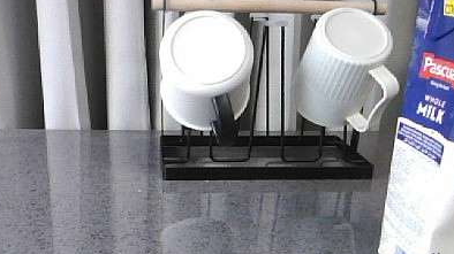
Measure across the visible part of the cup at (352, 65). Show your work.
True size: about 11.7 cm
Endpoints: (328, 127), (373, 16)
Size in the image = sqrt((373 - 328)^2 + (127 - 16)^2) = 120 px
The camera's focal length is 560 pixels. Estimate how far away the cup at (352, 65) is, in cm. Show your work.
Distance from the camera = focal length * true size / size in the image = 560 * 11.7 / 120 = 54.6 cm
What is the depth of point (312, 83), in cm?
56.3
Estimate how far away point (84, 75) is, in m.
0.747
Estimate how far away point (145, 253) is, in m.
0.422
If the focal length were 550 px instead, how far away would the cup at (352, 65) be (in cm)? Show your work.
Distance from the camera = focal length * true size / size in the image = 550 * 11.7 / 120 = 53.6 cm
